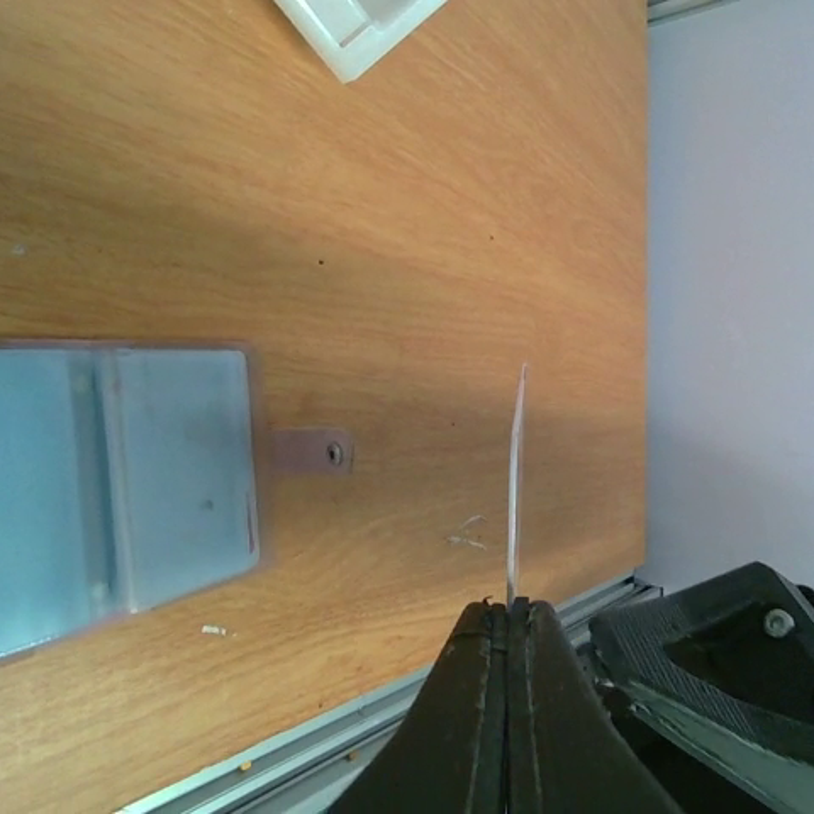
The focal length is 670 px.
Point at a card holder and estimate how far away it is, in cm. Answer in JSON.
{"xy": [111, 492], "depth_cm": 23.5}
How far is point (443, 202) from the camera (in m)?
0.426
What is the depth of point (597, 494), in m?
0.642
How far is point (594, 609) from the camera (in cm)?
64.0
